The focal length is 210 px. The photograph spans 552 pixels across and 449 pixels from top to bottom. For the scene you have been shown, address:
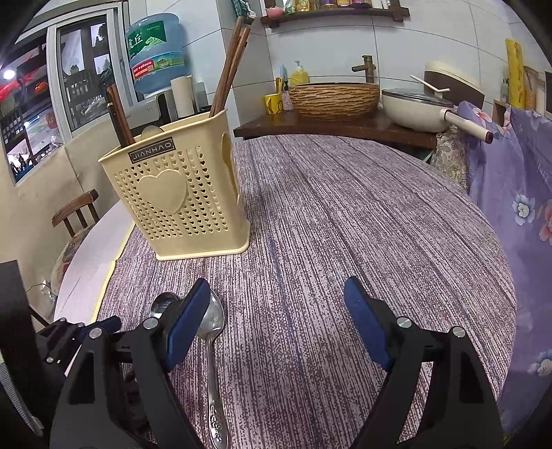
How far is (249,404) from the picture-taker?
115 millimetres

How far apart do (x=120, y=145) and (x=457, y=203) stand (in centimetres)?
49.5

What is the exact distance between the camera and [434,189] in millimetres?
288

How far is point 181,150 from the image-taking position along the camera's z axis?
0.16 meters

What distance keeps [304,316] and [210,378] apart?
0.326 ft

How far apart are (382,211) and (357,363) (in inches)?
8.01

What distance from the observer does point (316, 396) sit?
11.6 centimetres

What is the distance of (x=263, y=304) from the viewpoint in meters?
0.19

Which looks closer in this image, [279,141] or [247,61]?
[279,141]

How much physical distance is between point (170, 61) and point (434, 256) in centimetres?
104.0

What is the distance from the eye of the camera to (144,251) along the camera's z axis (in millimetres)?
272

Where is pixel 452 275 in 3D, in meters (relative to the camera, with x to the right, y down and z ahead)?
(0.192, 0.057, 0.167)

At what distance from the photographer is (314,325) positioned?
16.5cm

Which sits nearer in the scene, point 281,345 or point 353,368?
point 353,368

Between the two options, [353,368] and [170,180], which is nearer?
[353,368]

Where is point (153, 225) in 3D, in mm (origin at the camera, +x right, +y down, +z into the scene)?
(-143, 2, 219)

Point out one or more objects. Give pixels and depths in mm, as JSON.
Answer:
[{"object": "oval spoon", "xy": [214, 331], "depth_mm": 168}]

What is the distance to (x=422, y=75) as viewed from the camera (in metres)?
0.66
